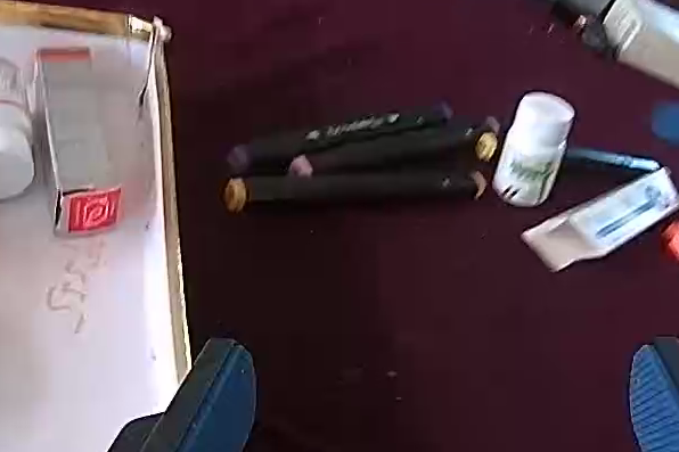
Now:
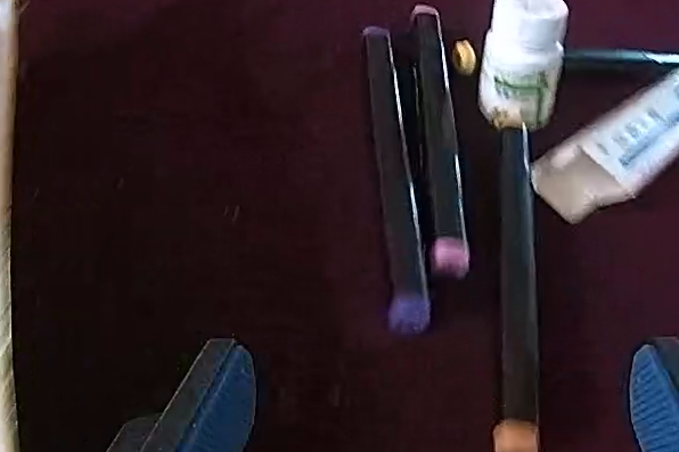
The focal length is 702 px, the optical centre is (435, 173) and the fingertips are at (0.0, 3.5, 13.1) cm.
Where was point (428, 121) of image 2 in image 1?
[459, 190]
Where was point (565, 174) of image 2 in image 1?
[553, 236]
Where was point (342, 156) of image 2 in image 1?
[388, 208]
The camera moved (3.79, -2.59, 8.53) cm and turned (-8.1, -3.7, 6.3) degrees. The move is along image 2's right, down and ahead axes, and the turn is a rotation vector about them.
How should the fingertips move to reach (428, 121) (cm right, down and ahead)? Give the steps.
Match in image 1: (459, 190)
Lens distortion: small
Corrected for the turn = (459, 190) rotated by (8.1, 3.7, -6.3) degrees = (501, 85)
Disparity in x = 501 - 428 = 73 px
Pixels from centre = 501 - 435 = 66 px
Depth = (focal length · move right - pixels from centre · move ahead) / disparity = (702 · 3.79 - 66 · 8.53) / 73 = (2660.58 - 562.98) / 73 = 2097.6 / 73 = 28.7 cm
Right of the camera = (x - centre x) · depth / focal length = (428 - 435) · 28.7 / 702 = -0.3 cm
Down from the camera = (y - centre y) · depth / focal length = (121 - 173) · 28.7 / 702 = -2.1 cm
From the fingertips = (right, down, depth) - fingertips = (-0.3, -2.1, 28.7) - (0.0, 3.5, 13.1) = (-0.3, -5.6, 15.6) cm
Is that point where the fingertips would close? no
